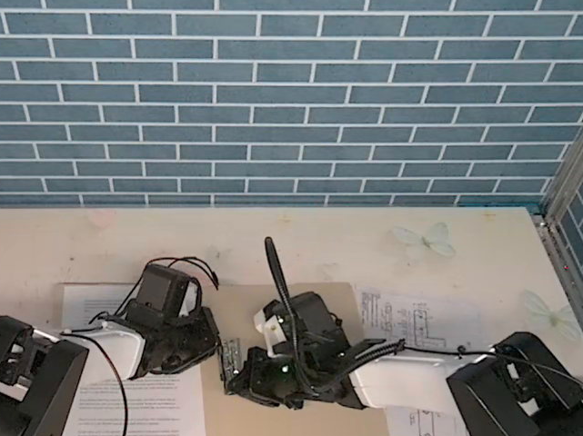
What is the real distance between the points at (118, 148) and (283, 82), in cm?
31.0
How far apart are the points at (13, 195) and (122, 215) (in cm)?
21.4
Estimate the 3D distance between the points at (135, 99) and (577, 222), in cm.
82.8
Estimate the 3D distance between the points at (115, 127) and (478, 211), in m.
0.695
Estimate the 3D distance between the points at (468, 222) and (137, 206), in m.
0.620
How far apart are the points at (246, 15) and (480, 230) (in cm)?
59.4
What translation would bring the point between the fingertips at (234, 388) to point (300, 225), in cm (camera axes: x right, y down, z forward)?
13.1, -25.6, 23.8
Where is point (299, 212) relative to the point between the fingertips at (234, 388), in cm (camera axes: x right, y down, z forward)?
13.1, -28.3, 25.2
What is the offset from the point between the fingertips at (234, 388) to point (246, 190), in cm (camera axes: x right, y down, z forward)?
3.3, -32.4, 25.7
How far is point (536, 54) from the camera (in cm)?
103.7
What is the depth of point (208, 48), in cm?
102.6
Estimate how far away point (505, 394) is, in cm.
55.3
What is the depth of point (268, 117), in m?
1.131
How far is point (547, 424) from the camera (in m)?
0.552
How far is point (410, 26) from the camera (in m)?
1.001
